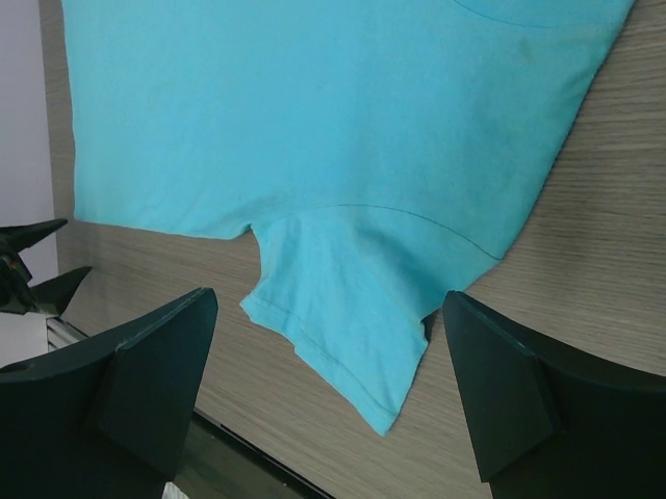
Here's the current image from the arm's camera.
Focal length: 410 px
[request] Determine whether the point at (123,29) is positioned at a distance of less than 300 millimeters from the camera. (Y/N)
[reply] N
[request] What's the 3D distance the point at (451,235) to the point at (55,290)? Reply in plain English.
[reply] Close to 541 millimeters.
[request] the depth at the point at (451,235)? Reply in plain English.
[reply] 250 millimeters from the camera.
